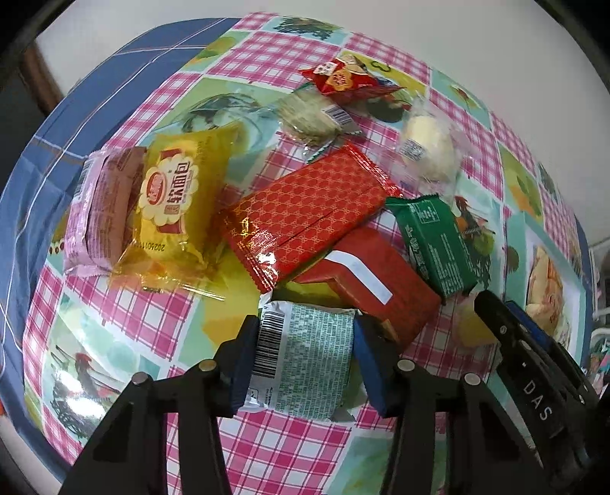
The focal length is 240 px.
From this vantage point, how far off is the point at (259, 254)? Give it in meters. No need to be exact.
0.13
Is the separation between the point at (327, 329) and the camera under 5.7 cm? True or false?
False.
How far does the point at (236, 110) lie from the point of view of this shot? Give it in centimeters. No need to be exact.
17
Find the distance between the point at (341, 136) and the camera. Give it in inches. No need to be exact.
6
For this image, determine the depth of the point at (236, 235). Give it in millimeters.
135
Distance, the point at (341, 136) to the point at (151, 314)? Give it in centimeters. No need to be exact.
19
